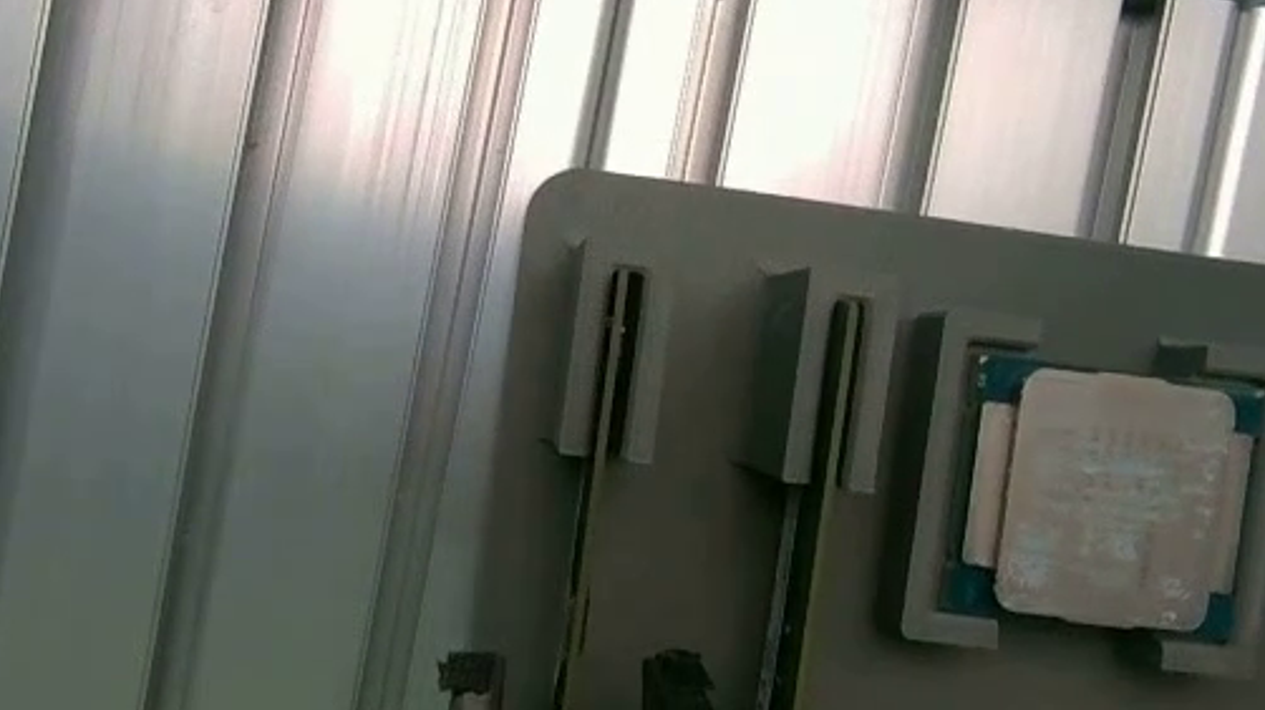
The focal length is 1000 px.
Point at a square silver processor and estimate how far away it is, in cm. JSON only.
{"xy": [1110, 540], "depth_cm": 16.9}
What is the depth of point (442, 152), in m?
0.186
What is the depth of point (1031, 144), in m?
0.189
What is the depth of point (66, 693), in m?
0.185
